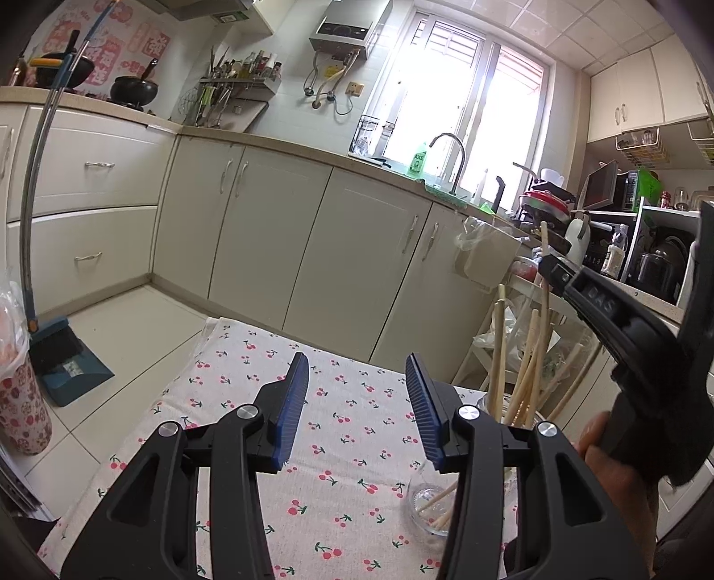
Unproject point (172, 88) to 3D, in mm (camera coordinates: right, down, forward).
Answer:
(-1152, -1276, 1081)

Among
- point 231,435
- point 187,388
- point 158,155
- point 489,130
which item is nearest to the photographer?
point 231,435

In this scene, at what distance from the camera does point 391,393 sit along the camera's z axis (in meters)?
0.342

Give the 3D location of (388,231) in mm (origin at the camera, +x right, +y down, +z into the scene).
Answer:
(118, -207, 948)

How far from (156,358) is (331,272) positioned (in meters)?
0.711

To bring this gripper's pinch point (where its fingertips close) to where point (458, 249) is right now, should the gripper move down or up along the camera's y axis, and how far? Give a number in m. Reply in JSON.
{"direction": "up", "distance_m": 0.180}

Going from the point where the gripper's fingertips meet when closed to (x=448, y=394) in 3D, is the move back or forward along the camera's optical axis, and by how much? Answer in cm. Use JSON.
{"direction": "back", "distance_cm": 4.5}

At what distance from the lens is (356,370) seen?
366 millimetres

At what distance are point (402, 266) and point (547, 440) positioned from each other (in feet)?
3.068

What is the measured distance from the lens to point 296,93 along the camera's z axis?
1.296 meters

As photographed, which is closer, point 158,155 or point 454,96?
point 158,155

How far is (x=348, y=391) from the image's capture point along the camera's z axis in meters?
0.319

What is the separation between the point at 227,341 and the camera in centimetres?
31.3

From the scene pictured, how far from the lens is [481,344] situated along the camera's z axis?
0.837 metres

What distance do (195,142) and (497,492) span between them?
130.9 cm

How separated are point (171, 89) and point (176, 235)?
42.71 inches

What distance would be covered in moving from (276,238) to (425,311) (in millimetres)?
620

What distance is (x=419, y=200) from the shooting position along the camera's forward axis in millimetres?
910

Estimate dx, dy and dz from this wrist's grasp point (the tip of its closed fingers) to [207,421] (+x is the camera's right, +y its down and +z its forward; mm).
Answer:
(-127, 79, 63)

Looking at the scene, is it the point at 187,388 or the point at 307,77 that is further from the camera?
the point at 307,77

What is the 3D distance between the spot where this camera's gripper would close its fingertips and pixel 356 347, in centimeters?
97.0

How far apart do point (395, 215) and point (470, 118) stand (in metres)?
1.084

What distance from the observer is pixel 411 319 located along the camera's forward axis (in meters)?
1.017

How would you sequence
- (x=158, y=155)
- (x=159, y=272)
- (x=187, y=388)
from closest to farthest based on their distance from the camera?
(x=187, y=388) < (x=158, y=155) < (x=159, y=272)

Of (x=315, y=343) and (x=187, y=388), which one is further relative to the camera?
(x=315, y=343)

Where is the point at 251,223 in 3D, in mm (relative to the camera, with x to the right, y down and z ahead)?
(-396, -255, 983)

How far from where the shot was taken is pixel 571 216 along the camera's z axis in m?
1.044
